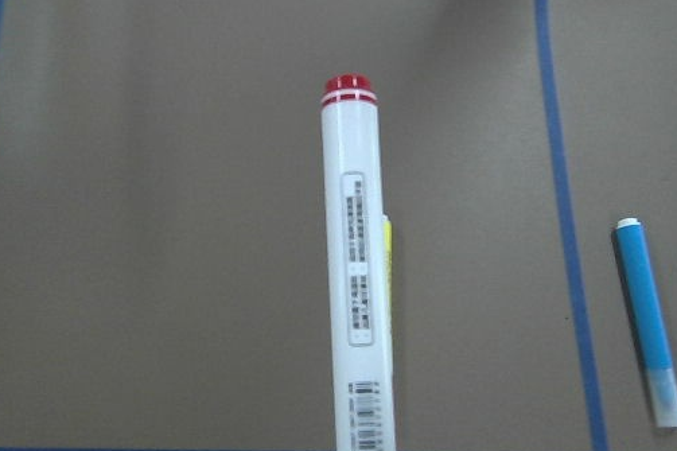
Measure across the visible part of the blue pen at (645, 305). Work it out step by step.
True span ≈ 13.6 cm
Opposite edges: (627, 219), (672, 427)
Span in pixels = sqrt((672 - 627)^2 + (427 - 219)^2) = 213 px
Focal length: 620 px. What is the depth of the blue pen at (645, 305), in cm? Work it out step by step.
Depth = focal length * true span / span in pixels = 620 * 13.6 / 213 = 39.6 cm
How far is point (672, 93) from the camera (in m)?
0.454
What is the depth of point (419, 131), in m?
0.445
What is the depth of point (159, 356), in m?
0.399
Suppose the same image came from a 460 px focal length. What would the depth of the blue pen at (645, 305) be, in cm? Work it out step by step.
Depth = focal length * true span / span in pixels = 460 * 13.6 / 213 = 29.4 cm
